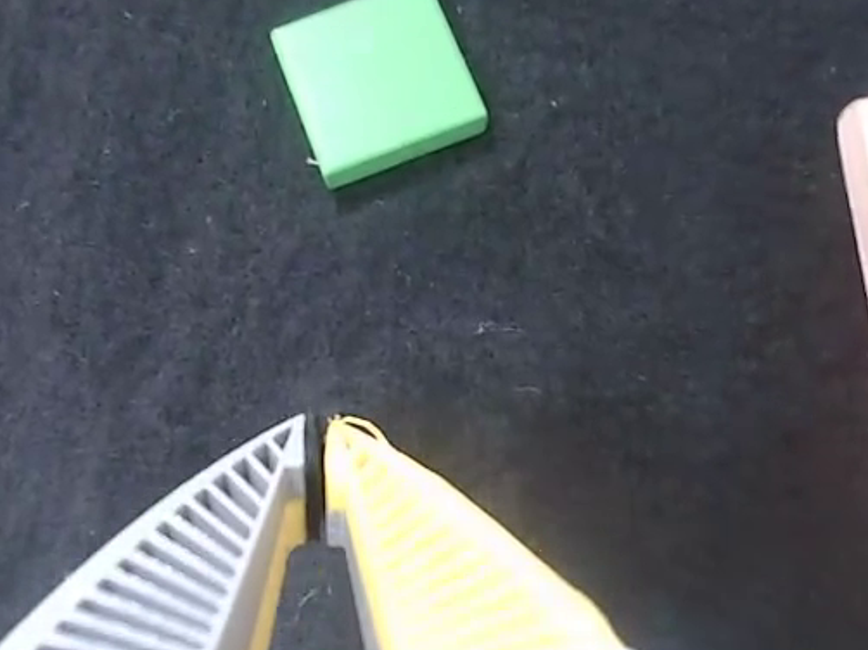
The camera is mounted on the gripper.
From the viewpoint of this photo, the green square is 6 inches away.
